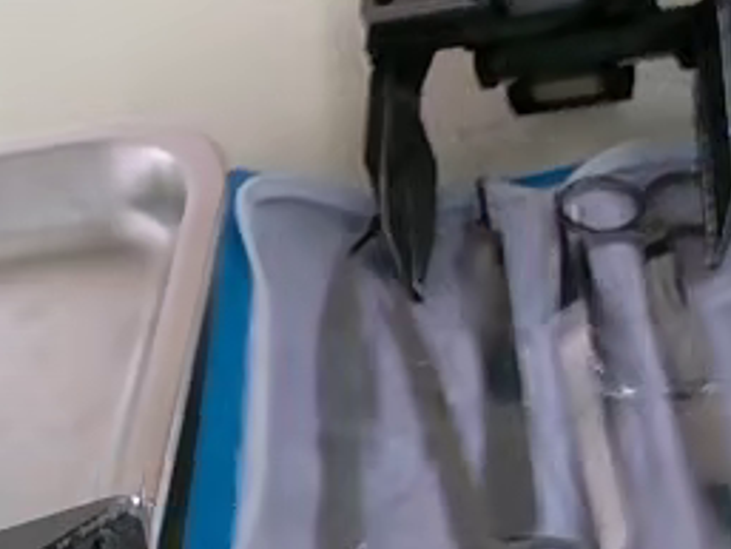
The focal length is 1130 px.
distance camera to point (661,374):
25.0 cm.
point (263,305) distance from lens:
27.9 cm.
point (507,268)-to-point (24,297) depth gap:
5.7 cm.
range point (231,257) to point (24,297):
8.5 cm.
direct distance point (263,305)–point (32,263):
10.8 cm.
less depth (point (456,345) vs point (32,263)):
Point (456,345).
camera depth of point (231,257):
29.2 cm.
